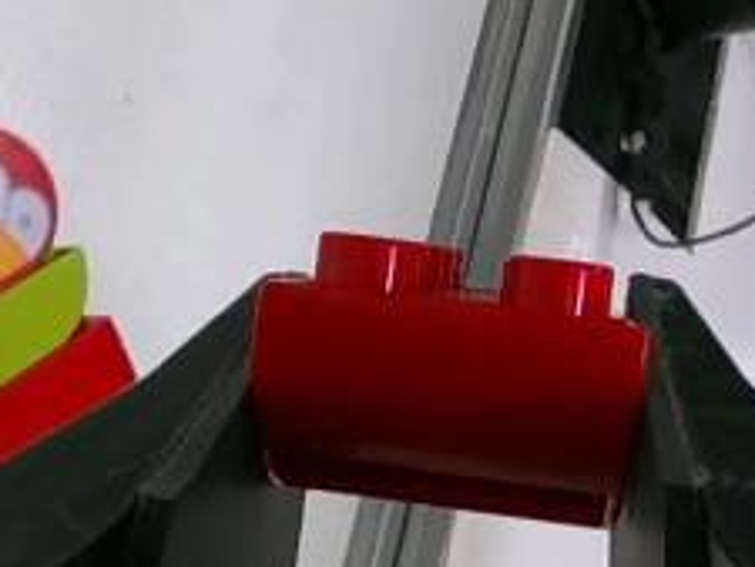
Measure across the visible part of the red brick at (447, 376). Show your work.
Actual size ≈ 1.9 cm
Endpoints: (432, 500), (459, 286)
Apparent size = √((459 − 432)² + (500 − 286)²) = 216 px
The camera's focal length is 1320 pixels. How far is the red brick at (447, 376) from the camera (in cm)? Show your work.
Depth = focal length × actual size ÷ apparent size = 1320 × 1.9 ÷ 216 = 11.6 cm
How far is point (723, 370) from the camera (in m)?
0.114
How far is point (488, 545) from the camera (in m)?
0.486
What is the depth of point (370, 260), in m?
0.111
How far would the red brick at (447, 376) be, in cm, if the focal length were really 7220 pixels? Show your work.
Depth = focal length × actual size ÷ apparent size = 7220 × 1.9 ÷ 216 = 63.5 cm
